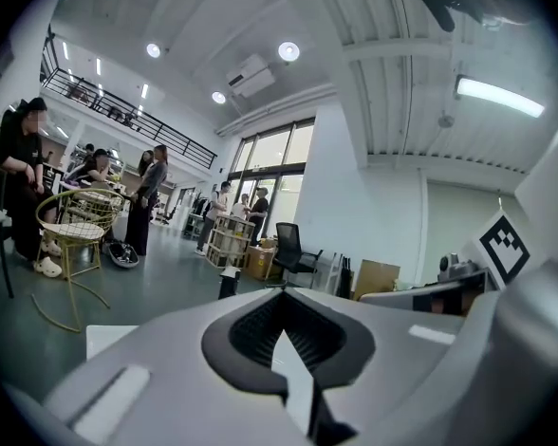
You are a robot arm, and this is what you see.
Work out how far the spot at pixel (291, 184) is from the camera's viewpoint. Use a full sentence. Seen from the camera, the spot at pixel (291, 184) lies at a depth of 3.55 m.
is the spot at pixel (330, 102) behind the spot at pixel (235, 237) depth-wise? Yep.
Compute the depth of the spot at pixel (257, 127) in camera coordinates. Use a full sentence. The distance between the camera and the spot at pixel (257, 127) comes out to 4.62 m.
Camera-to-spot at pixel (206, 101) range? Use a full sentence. Relative to the camera, the spot at pixel (206, 101) sits at a depth of 4.08 m.
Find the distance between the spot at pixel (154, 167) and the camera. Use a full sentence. The scene depth at the spot at pixel (154, 167) is 1.50 m.
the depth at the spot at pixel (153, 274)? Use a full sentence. Along the camera's viewing axis, the spot at pixel (153, 274) is 1.22 m out.
